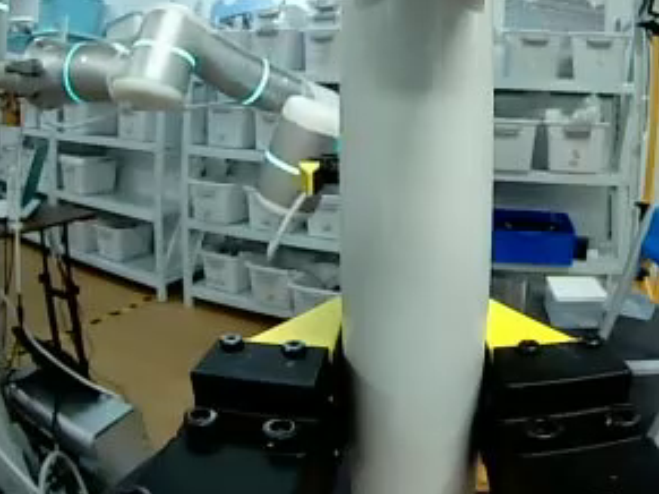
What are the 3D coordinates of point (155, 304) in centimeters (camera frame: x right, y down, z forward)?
(-107.7, 39.8, 282.5)

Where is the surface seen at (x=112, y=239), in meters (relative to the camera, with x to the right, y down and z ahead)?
(-1.507, 0.022, 3.088)

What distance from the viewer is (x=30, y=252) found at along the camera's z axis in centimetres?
350.4

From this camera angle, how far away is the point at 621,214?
7.103ft

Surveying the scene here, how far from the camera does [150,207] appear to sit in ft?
10.168

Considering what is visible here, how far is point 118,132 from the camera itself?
9.478ft

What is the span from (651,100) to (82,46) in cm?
203.6

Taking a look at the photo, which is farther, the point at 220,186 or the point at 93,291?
the point at 93,291

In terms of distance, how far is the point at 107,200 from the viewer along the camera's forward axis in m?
3.004

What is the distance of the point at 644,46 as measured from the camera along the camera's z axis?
1673 mm

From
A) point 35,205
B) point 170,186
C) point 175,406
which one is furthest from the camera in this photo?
point 170,186

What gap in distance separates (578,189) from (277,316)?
1817mm

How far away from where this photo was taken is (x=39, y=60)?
0.818m

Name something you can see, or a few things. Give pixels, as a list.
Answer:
- pipette (420, 279)

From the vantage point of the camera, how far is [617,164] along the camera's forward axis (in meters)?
2.196

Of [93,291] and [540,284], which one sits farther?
[93,291]

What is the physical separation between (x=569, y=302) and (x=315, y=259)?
2000mm

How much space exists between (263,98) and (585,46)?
164.2 centimetres
